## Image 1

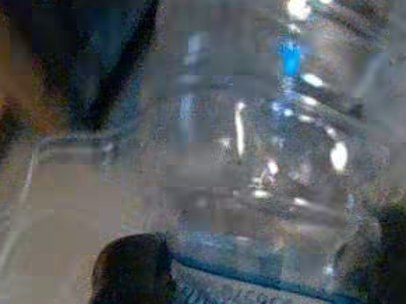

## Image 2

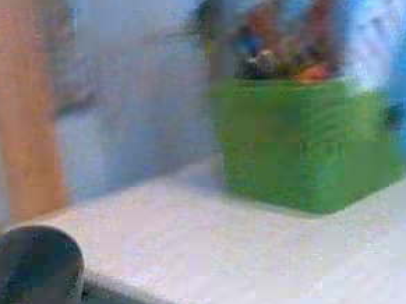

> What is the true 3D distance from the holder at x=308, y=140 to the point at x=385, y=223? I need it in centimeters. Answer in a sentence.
I'd say 10.1 centimetres.
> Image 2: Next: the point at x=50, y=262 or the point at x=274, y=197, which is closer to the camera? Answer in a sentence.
Pretty sure it's the point at x=50, y=262.
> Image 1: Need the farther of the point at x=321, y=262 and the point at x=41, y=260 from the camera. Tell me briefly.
The point at x=41, y=260.
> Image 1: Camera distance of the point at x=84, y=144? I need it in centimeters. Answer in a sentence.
Its depth is about 76.7 centimetres.
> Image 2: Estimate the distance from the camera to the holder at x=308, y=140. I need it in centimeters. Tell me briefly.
50.0 centimetres, roughly.
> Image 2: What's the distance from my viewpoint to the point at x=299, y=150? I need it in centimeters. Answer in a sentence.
It's 51.1 centimetres away.
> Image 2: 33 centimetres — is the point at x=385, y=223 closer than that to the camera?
no
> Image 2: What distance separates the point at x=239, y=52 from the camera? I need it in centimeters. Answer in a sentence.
I'd estimate 55.2 centimetres.
